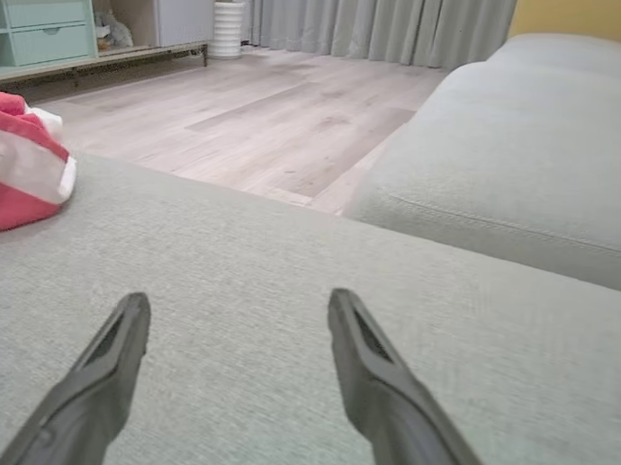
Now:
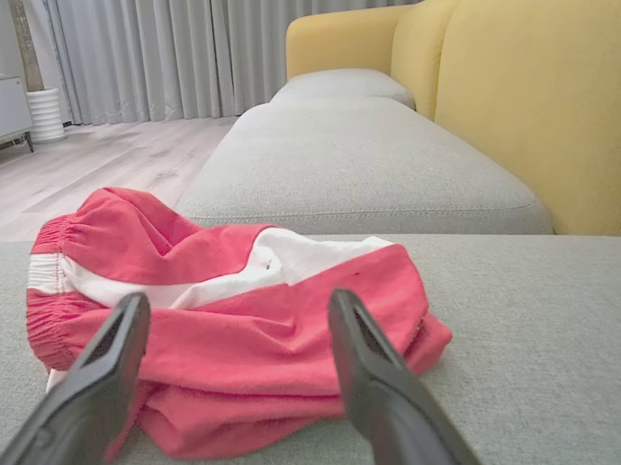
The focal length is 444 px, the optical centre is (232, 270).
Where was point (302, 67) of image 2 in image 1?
[536, 23]
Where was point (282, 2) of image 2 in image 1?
out of view
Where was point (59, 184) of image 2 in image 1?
[224, 107]
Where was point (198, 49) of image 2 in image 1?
out of view
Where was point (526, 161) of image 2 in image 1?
out of view
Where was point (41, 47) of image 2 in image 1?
out of view
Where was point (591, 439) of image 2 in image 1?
out of view
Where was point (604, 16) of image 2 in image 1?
out of view
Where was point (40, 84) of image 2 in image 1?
out of view
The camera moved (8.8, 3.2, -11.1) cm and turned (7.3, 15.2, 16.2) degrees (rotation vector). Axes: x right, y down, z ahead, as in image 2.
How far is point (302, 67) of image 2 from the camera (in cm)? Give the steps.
In image 1: (536, 23)
Lens distortion: too large to triangulate
Depth: about 272.2 cm
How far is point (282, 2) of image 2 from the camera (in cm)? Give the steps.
In image 1: out of view, so can't triangulate
Depth: about 325.9 cm
